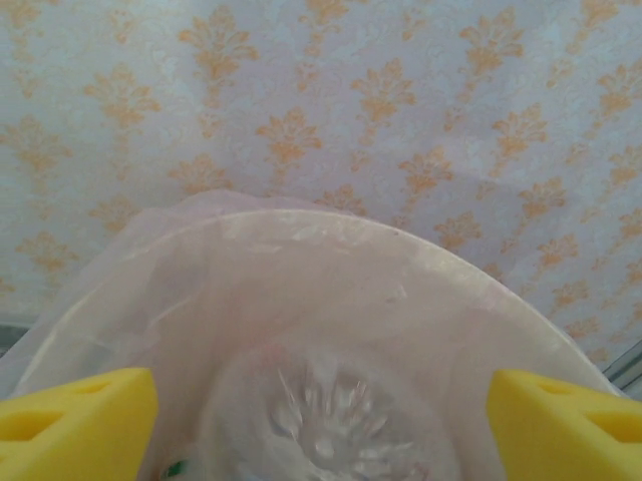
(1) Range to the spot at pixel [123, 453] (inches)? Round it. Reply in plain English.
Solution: From the viewpoint of this photo, the spot at pixel [123, 453] is 3 inches away.
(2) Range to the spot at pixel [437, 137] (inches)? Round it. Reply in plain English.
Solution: From the viewpoint of this photo, the spot at pixel [437, 137] is 15 inches away.
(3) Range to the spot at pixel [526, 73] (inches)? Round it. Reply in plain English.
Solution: From the viewpoint of this photo, the spot at pixel [526, 73] is 13 inches away.
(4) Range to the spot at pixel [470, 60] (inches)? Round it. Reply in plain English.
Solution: From the viewpoint of this photo, the spot at pixel [470, 60] is 13 inches away.
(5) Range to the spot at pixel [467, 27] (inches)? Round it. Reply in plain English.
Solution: From the viewpoint of this photo, the spot at pixel [467, 27] is 12 inches away.
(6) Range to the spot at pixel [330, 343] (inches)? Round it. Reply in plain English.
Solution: From the viewpoint of this photo, the spot at pixel [330, 343] is 12 inches away.
